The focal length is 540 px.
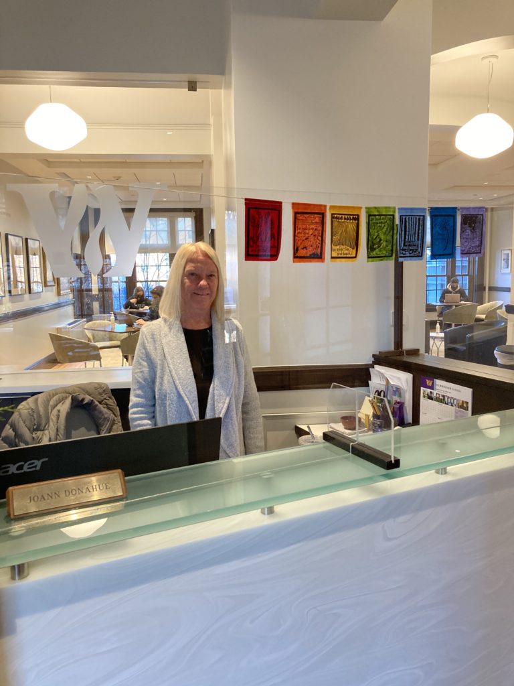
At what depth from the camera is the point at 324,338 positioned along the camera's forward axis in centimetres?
281

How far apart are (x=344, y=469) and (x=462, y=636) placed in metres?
0.46

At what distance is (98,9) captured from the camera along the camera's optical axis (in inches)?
116

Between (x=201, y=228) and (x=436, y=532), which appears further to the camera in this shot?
(x=201, y=228)

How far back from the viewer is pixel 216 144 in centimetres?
457

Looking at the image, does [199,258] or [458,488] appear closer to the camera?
[458,488]

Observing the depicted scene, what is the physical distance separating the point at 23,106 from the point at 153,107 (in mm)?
1209

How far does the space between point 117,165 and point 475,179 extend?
5947 millimetres

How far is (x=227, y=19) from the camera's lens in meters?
2.68

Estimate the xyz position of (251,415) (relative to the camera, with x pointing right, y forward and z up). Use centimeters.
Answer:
(-2, 201, -27)

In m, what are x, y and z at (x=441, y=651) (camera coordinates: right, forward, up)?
(0.39, 1.14, -0.65)

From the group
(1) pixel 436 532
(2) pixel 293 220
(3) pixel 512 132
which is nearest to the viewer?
(1) pixel 436 532

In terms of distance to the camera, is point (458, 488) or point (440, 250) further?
point (440, 250)

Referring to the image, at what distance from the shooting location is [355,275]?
9.20 feet

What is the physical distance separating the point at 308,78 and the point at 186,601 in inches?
101

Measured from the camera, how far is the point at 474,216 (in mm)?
2711

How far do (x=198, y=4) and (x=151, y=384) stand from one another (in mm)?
2326

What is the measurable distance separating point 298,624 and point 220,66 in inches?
116

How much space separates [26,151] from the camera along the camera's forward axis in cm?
535

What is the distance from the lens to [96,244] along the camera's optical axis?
219 centimetres

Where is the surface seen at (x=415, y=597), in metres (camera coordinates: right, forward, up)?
(0.32, 1.09, -0.52)

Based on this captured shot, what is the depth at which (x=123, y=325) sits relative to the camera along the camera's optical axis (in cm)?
226

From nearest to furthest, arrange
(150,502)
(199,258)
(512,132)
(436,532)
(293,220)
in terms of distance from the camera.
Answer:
(150,502), (436,532), (199,258), (293,220), (512,132)
